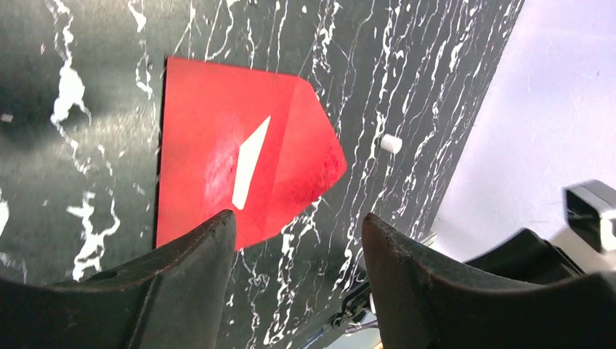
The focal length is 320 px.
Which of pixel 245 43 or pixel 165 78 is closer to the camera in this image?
pixel 165 78

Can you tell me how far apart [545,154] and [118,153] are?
751 millimetres

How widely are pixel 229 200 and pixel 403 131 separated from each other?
293 mm

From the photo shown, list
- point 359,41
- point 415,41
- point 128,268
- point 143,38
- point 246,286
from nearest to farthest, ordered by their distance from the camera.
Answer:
point 128,268
point 143,38
point 359,41
point 246,286
point 415,41

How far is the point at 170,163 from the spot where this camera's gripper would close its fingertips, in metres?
0.110

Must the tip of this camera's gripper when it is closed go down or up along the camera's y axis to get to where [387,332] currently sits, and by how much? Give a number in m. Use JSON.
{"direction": "down", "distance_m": 0.035}

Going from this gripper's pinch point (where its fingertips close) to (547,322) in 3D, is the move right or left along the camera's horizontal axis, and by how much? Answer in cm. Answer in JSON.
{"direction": "right", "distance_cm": 3.6}

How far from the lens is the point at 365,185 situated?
43.5 centimetres

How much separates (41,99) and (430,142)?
20.73 inches

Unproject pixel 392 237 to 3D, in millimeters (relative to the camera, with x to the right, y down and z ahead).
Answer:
(31, 20, 107)

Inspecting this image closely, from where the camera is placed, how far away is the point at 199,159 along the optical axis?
225 millimetres

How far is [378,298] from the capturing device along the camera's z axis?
0.118 meters

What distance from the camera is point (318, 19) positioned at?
0.254 meters

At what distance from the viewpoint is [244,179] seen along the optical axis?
0.263 meters

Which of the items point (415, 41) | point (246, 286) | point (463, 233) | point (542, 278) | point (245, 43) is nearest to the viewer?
point (245, 43)

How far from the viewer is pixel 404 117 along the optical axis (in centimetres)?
43.3

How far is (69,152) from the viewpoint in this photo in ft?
0.553

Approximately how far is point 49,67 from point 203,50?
0.266 feet

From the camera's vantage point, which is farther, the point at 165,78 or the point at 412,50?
the point at 412,50

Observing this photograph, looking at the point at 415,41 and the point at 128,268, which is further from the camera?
the point at 415,41

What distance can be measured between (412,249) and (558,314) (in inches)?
2.18

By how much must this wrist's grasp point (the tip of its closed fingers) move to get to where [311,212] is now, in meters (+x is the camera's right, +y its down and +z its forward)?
(0.013, 0.023, 0.215)

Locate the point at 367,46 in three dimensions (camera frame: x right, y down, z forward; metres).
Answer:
(0.065, -0.131, 0.311)

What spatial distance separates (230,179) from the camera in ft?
0.824

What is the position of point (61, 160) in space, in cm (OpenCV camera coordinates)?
(-13.0, -0.9, 16.8)

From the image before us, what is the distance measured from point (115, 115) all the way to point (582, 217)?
334 millimetres

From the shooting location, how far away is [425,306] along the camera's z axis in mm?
74
